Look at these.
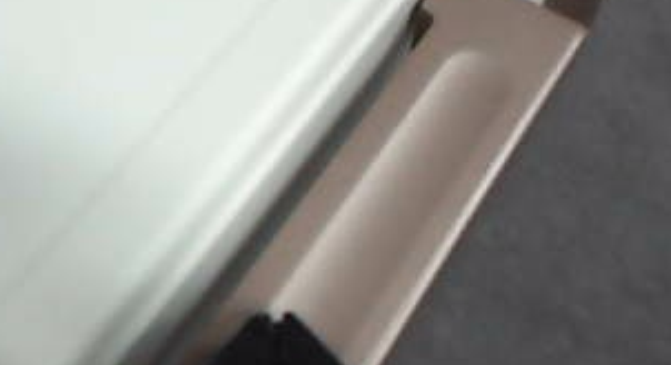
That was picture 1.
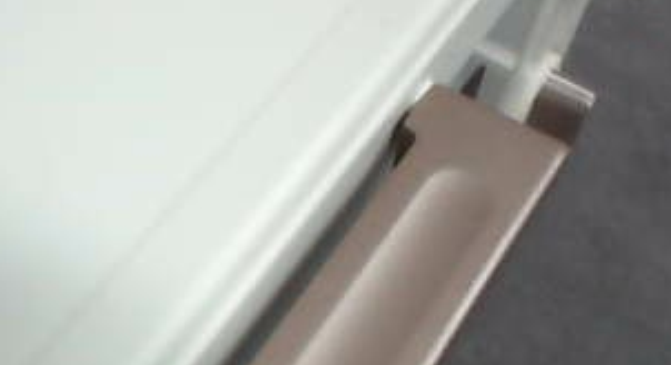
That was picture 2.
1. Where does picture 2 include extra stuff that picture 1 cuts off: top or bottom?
Top.
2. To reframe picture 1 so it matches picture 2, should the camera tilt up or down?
Up.
